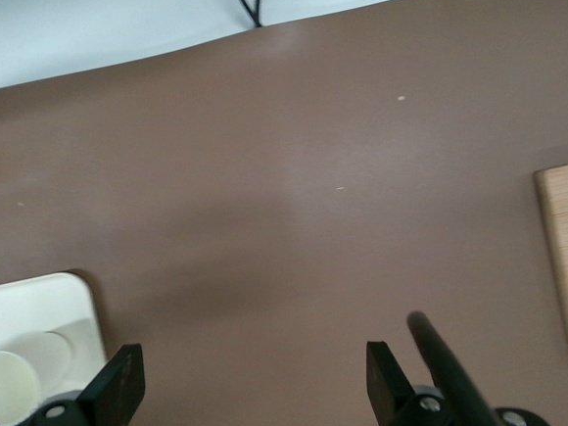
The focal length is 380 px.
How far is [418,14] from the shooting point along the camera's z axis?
0.44 m

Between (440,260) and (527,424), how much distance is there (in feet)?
1.23

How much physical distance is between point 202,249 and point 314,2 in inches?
12.57

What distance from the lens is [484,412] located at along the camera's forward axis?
0.296 ft

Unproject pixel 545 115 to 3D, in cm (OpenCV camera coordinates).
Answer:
(30.6, -11.4, 44.1)

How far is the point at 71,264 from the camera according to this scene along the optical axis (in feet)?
1.48

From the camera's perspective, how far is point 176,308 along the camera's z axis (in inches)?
17.83

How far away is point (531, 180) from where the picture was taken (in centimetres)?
44.3

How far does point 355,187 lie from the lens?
0.45 metres

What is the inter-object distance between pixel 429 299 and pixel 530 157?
204 mm

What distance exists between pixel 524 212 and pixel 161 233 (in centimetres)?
43.0

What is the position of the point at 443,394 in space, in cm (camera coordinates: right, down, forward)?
(4.2, 4.8, 10.0)

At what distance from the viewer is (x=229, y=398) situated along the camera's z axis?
456 millimetres

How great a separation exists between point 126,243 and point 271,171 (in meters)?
0.19

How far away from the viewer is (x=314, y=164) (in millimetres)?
445

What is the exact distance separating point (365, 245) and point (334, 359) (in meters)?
0.14

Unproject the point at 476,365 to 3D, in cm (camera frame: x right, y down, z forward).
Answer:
(22.9, 18.2, 45.2)

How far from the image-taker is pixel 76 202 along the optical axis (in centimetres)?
44.9
